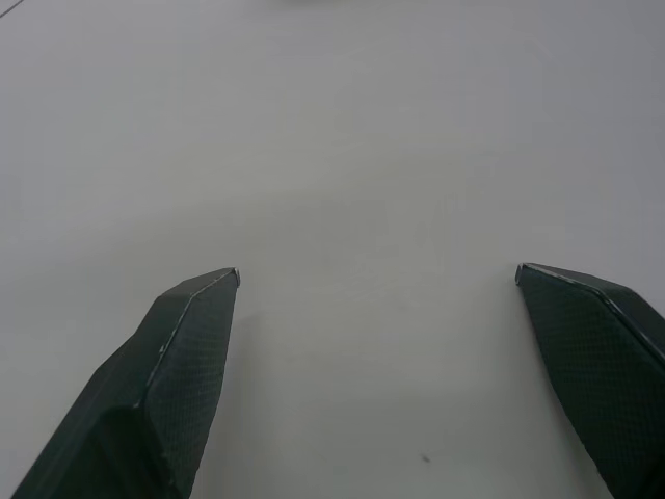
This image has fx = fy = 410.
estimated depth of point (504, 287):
10.3 cm
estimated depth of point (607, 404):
6.9 cm
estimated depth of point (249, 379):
10.2 cm
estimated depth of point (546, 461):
8.3 cm
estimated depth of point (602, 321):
7.0 cm
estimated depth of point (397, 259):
11.2 cm
